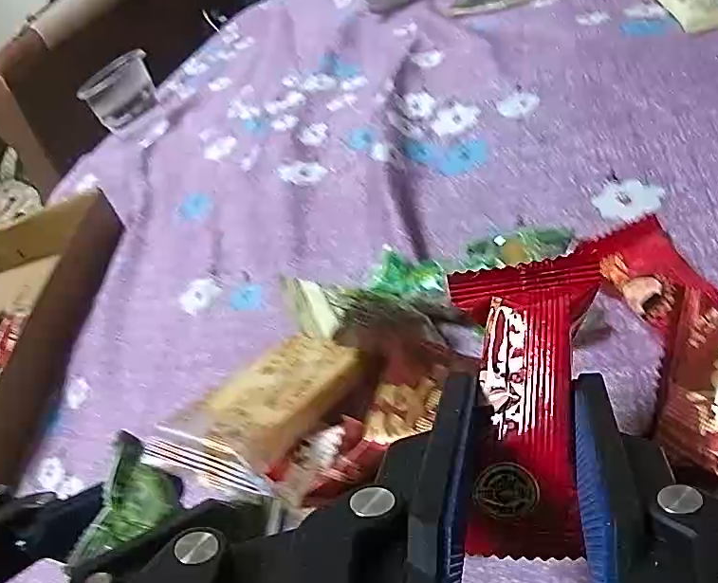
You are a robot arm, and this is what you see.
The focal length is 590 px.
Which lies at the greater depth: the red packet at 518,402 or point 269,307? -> Point 269,307, I'd say.
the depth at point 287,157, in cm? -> I'd estimate 34.9 cm.
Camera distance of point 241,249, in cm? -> Roughly 30.7 cm from the viewpoint.
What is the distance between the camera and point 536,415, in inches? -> The depth is 4.4 in.
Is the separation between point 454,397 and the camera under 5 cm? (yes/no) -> no
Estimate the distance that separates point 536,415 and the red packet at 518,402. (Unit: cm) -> I'd say 0.5 cm.
